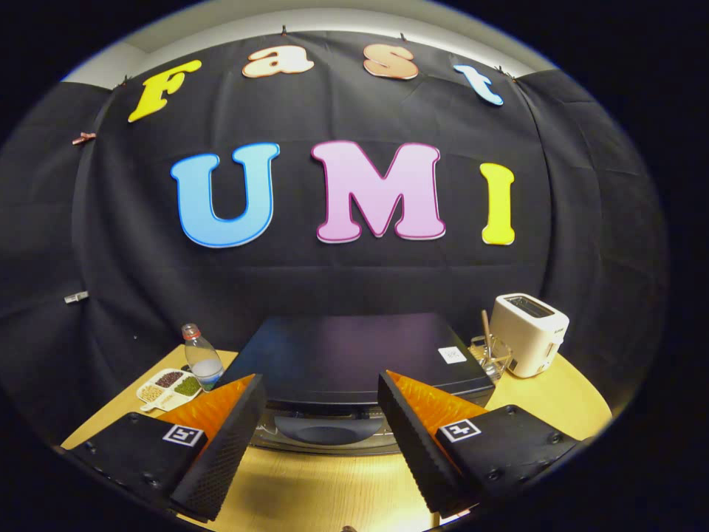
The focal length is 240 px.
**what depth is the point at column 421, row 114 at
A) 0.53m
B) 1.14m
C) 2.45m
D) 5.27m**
A) 0.53m

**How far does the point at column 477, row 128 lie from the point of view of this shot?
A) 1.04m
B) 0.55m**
B) 0.55m

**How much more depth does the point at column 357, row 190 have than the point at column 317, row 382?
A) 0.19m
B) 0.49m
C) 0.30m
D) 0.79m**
C) 0.30m

